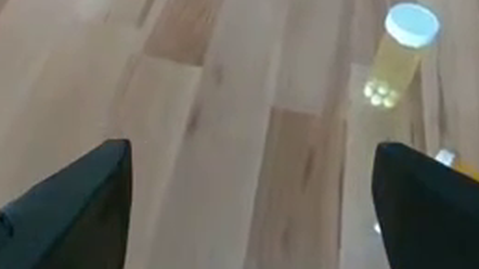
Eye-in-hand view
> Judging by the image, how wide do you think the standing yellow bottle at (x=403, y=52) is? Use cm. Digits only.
2.3
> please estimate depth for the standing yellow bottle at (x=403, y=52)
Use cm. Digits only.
31.8
